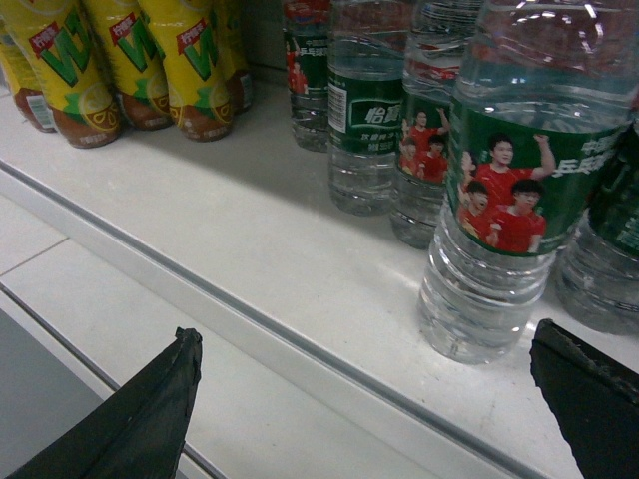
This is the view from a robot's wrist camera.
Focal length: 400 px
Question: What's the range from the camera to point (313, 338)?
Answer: 9.6 in, roughly.

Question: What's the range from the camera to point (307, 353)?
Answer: 9.7 in, roughly.

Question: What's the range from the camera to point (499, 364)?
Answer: 9.0 in, roughly.

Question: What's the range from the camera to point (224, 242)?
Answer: 12.4 in, roughly.

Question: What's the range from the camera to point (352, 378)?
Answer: 9.2 in, roughly.

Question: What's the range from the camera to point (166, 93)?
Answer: 17.5 in, roughly.

